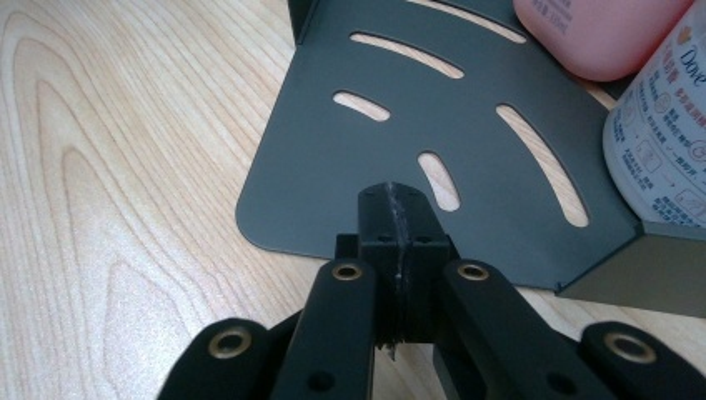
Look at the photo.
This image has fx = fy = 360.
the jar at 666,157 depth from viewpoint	10 cm.
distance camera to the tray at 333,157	13 cm.
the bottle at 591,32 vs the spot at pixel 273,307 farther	The bottle at 591,32.
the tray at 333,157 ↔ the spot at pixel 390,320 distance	7 cm.
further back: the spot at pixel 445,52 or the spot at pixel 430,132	The spot at pixel 445,52.
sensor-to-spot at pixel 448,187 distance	12 cm.
